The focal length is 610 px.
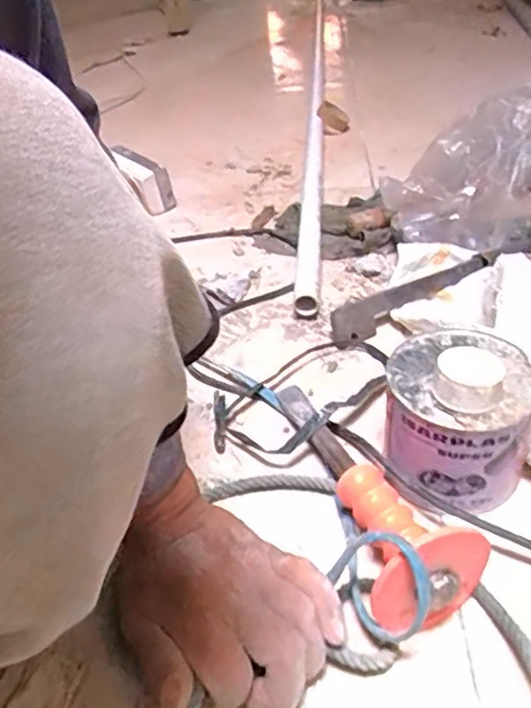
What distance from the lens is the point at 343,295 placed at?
0.653m

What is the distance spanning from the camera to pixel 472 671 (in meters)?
0.358

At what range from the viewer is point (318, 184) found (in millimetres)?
842

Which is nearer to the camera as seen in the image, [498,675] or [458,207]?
[498,675]

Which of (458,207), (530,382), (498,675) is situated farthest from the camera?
(458,207)

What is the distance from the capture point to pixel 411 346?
1.446ft

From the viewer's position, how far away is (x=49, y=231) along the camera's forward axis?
0.347 ft

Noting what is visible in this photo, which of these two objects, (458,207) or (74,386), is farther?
(458,207)

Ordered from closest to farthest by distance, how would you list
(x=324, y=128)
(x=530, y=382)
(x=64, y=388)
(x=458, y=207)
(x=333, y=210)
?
(x=64, y=388)
(x=530, y=382)
(x=458, y=207)
(x=333, y=210)
(x=324, y=128)

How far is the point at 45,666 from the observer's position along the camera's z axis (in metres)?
0.373

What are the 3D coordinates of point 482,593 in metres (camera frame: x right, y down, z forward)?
(0.132, 0.145, 0.380)

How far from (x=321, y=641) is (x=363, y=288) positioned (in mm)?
391

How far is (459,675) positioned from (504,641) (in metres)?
0.037

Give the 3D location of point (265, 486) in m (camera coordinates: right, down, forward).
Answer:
(0.000, 0.098, 0.457)

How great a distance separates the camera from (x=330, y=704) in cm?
35.0

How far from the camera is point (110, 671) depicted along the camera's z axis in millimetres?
368

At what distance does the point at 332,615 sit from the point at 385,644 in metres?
0.044

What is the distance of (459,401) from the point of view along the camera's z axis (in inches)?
14.91

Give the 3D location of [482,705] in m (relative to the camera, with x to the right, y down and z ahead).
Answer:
(0.119, 0.192, 0.344)

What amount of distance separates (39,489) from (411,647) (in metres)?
0.325

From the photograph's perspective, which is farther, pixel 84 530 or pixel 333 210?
pixel 333 210

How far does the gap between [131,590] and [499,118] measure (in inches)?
22.75

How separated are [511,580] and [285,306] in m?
0.338
